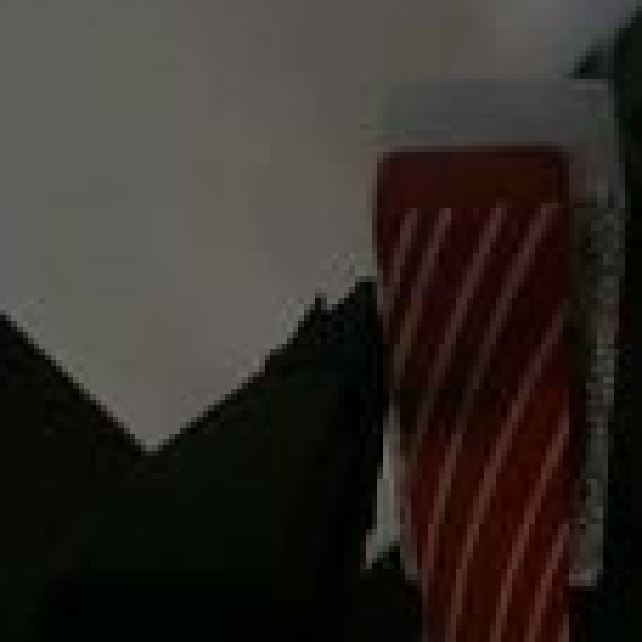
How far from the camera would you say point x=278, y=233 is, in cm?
24.6 cm

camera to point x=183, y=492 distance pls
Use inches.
3.5 in

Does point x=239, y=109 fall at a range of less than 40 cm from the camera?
yes

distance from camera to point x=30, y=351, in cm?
28.0 cm

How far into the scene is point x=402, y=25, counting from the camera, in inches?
8.4 in

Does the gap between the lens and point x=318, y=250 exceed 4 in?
yes

